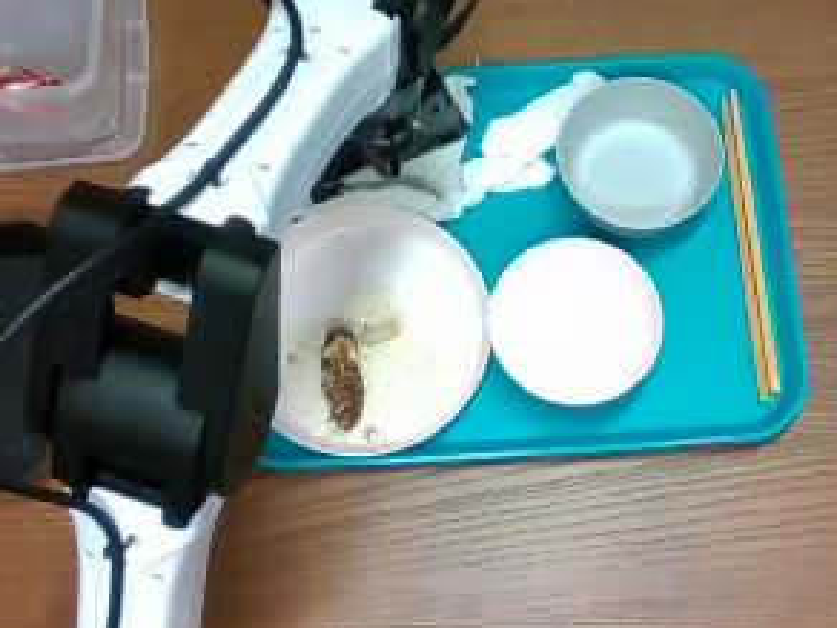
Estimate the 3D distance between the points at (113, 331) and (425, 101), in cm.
34.6
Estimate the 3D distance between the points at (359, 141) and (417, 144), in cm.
4.3
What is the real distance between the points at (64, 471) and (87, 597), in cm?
7.8
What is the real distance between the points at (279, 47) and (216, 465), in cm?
20.2
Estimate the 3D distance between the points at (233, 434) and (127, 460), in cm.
5.2
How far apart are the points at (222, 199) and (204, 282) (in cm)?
4.2
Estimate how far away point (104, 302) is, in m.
0.530
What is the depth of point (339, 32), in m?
0.631
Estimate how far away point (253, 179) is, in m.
0.554
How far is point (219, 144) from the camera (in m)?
0.566
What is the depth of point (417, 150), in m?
0.861
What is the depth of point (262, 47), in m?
0.620
